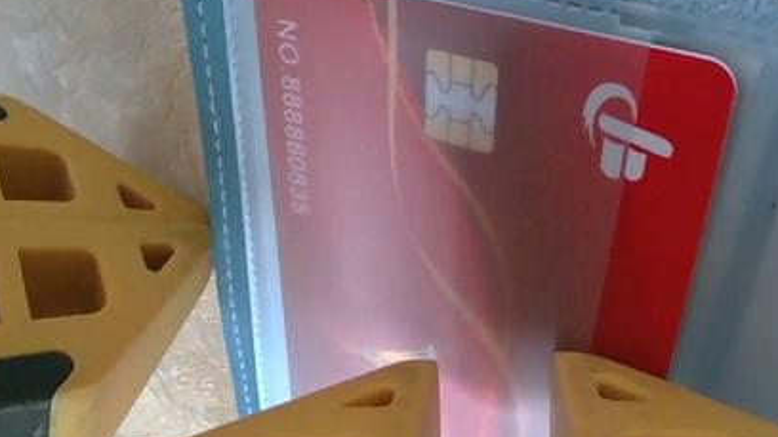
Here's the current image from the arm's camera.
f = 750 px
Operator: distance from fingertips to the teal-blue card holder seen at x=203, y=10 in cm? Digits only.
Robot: 6.2
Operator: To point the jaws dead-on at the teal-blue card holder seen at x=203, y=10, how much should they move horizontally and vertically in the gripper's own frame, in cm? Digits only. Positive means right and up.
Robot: (-3.9, 4.1)
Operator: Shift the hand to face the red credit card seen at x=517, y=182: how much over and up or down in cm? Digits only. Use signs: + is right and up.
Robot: (0.2, 2.7)
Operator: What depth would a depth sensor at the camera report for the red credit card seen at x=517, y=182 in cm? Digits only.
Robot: 8.6
